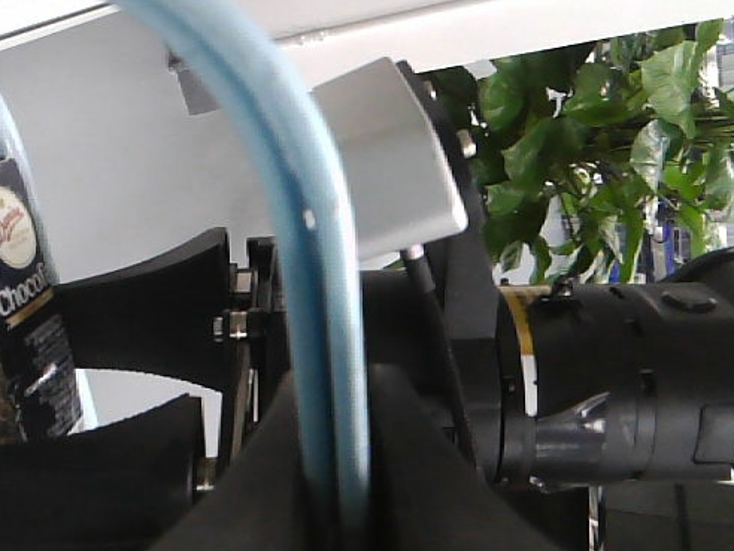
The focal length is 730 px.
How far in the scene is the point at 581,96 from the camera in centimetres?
134.2

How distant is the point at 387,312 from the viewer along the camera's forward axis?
0.20 m

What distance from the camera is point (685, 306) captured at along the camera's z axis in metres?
0.23

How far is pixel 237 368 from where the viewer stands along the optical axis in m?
0.21

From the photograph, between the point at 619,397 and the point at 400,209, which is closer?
the point at 400,209

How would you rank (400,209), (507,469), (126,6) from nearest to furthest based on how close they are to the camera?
(126,6), (400,209), (507,469)

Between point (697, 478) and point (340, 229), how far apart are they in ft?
0.58

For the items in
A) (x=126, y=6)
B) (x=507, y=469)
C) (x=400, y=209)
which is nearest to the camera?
(x=126, y=6)

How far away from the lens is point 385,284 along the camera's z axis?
203 mm

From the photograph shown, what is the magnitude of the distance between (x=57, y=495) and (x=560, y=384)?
0.433 feet

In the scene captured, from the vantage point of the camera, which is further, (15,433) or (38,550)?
(15,433)

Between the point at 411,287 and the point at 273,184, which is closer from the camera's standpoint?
the point at 273,184

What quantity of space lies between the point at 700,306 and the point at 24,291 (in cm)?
19.8

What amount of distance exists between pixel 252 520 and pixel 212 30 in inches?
2.03

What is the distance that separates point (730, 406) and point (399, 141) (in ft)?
0.41

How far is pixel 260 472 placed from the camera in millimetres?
85

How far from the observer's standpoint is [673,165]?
52.67 inches

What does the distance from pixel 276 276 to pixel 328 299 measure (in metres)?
0.16

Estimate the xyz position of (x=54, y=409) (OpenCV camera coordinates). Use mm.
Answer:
(-96, 41, 228)

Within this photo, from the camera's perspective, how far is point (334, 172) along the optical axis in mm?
83

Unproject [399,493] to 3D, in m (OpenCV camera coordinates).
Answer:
(0.003, 0.023, 0.081)

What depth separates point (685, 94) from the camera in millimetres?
1242

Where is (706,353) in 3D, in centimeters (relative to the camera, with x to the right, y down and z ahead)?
(9.6, 2.2, 21.5)
